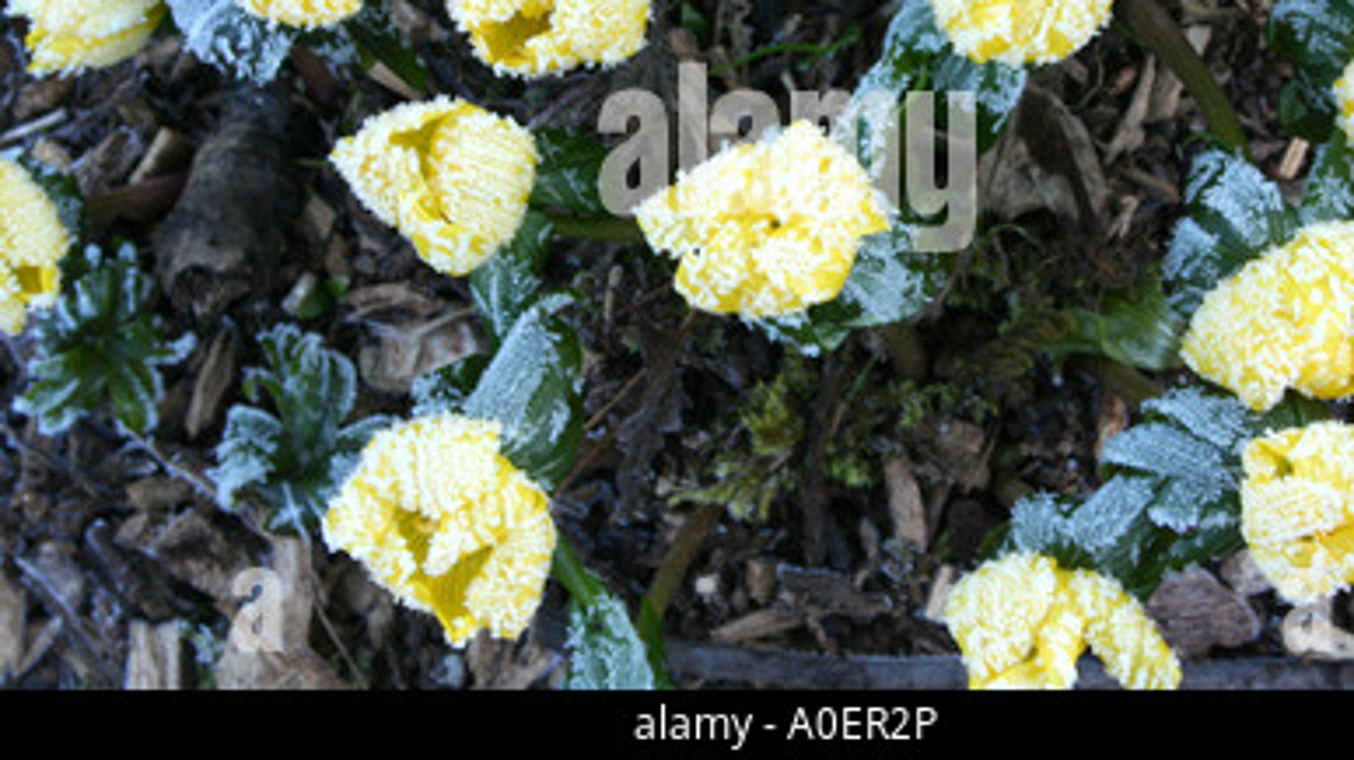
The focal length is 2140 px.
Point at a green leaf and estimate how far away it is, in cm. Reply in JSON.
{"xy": [292, 432], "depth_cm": 25.2}
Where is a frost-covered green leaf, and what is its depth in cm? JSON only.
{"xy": [1152, 492], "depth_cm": 21.3}
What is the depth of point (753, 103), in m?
0.250
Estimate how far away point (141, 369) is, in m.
0.257
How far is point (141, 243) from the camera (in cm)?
26.4
